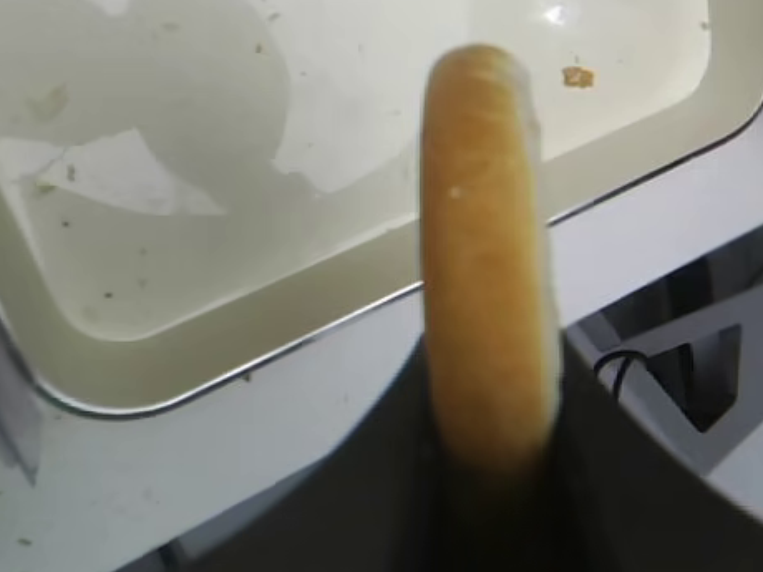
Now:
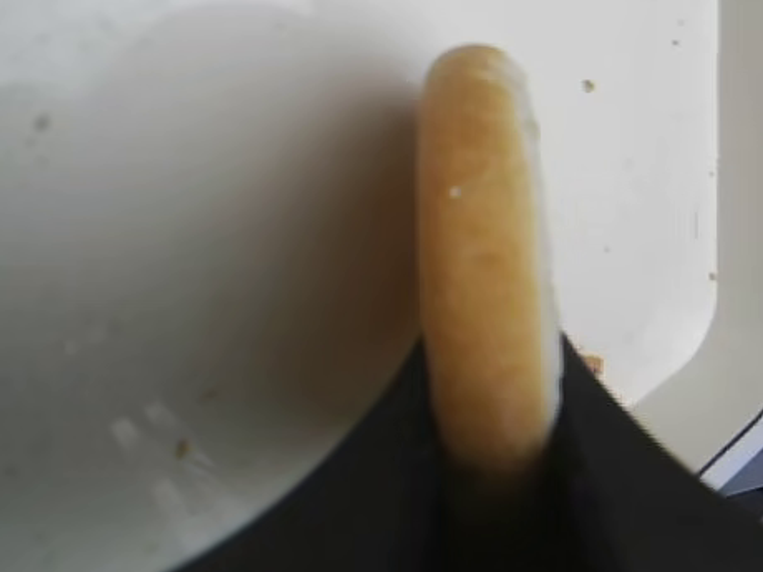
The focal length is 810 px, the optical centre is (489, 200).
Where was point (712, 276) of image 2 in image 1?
[704, 25]
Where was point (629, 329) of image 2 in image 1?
[620, 53]
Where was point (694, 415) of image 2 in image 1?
[680, 131]
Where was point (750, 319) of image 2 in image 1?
[737, 59]
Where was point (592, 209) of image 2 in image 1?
out of view
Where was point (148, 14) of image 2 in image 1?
out of view
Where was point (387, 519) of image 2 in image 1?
on the gripper
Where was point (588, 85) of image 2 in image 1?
out of view
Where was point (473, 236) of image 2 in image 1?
moved
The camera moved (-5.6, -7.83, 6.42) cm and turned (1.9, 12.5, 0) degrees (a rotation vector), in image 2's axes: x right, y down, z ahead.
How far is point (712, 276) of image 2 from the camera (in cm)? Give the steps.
In image 1: (704, 25)
Lens distortion: small
Without the rotation = (704, 25) rotated by (-1.9, -12.5, 0) degrees = (522, 58)
Parallax in y = 58 - 276 = -218 px
Pixels from centre = 58 - 200 = -142 px
Depth = (focal length × move down - pixels from centre × move ahead) / parallax = (810 × (-7.83) - (-142) × 6.42) / (-218) = (-6342.3 - (-911.64)) / (-218) = -5430.66 / (-218) = 24.9 cm
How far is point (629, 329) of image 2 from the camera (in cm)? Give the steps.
In image 1: (620, 53)
Lens distortion: small
Without the rotation = (620, 53) rotated by (-1.9, -12.5, 0) degrees = (442, 82)
Parallax in y = 82 - 329 = -247 px
Pixels from centre = 82 - 200 = -118 px
Depth = (focal length × move down - pixels from centre × move ahead) / parallax = (810 × (-7.83) - (-118) × 6.42) / (-247) = (-6342.3 - (-757.56)) / (-247) = -5584.74 / (-247) = 22.6 cm
